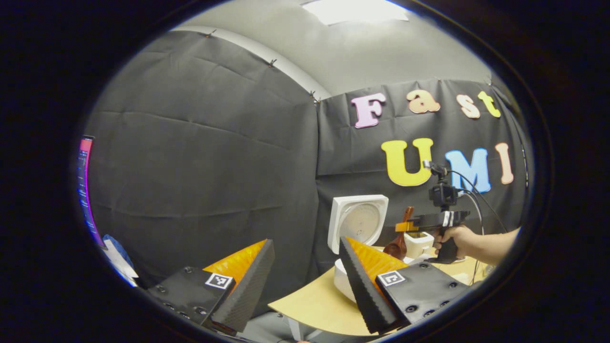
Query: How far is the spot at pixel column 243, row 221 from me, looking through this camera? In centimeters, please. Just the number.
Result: 66
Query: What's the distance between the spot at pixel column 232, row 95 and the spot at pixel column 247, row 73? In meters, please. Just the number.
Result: 0.24
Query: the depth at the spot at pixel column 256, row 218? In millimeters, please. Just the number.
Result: 733
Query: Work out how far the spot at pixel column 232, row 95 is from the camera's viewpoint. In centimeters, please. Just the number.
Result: 63
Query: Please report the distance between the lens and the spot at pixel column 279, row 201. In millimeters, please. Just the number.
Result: 897
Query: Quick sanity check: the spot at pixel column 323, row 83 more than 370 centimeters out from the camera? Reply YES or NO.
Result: NO.
